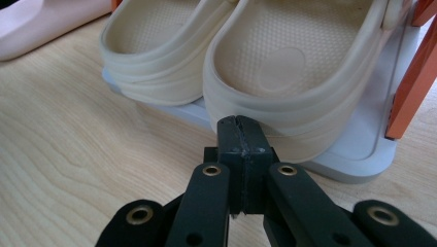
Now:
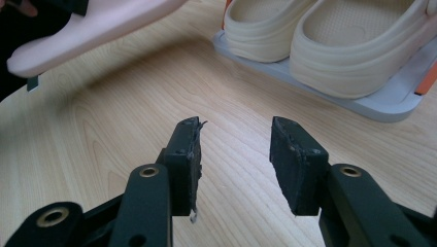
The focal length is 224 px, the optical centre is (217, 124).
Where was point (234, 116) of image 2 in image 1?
hidden
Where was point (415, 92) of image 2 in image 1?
[386, 135]
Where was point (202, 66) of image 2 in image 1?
[91, 114]
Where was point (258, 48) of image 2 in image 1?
[159, 90]
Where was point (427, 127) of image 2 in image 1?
[409, 184]
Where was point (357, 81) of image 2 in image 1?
[313, 140]
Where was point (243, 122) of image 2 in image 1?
hidden
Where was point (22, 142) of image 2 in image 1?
out of view
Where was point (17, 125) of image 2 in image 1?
out of view
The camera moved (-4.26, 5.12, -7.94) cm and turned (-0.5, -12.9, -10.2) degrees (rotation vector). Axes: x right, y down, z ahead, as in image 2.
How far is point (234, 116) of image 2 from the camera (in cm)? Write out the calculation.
Match in image 1: hidden, so can't triangulate
Depth by eye ≈ 23.7 cm
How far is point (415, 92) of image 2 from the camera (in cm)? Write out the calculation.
Match in image 1: (386, 135)
Lens distortion: small
With the camera's turn undone = (386, 135) rotated by (0.5, 12.9, 10.2) degrees = (477, 177)
Shift in y = 177 − 92 = 85 px
Pixels from centre = 177 − 124 = 53 px
Depth = (focal length × move down − pixels from centre × move ahead) / shift = (224 × 5.12 − 53 × (-7.94)) / 85 = (1146.88 − (-420.82)) / 85 = 1567.7 / 85 = 18.4 cm
